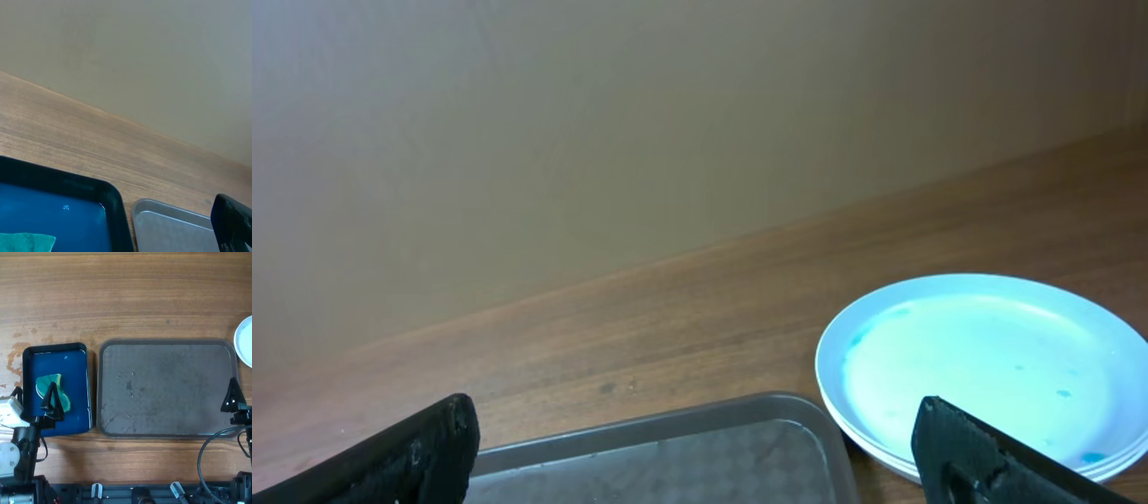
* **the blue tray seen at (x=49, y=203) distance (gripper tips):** 0.227m
